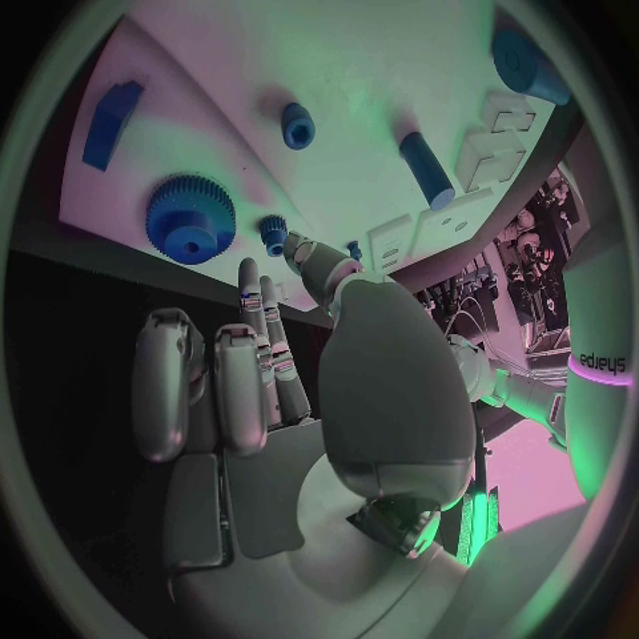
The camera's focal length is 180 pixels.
viewer distance to the short peg located at (297, 127)	0.055 m.
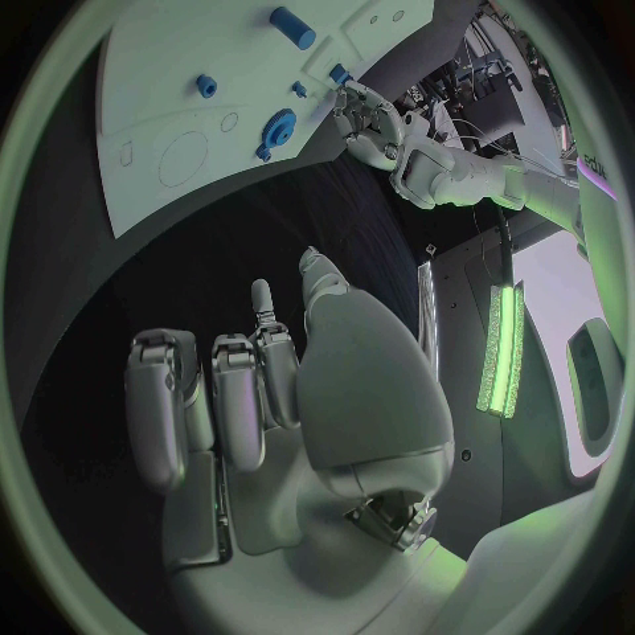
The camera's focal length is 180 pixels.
viewer distance to pixel (222, 143)	0.167 m.
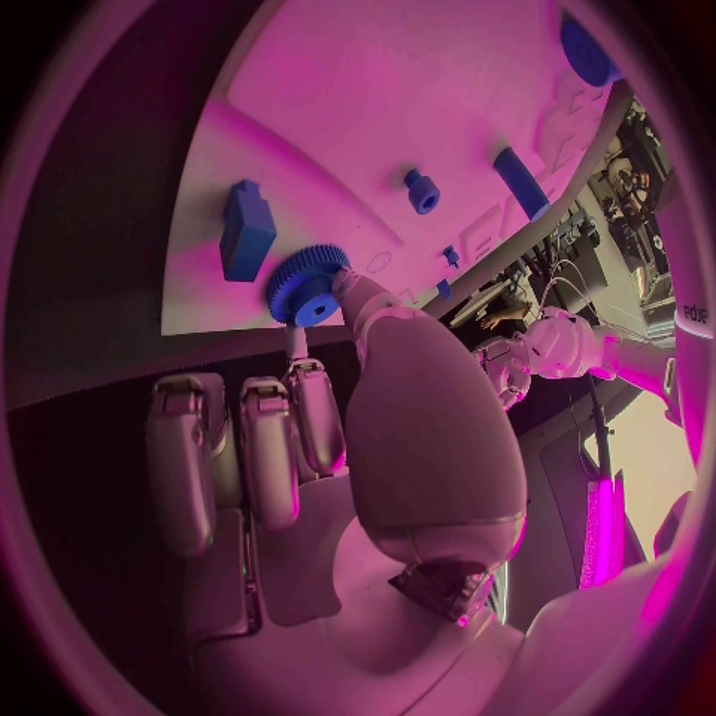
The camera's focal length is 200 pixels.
viewer distance to pixel (379, 178)	0.072 m.
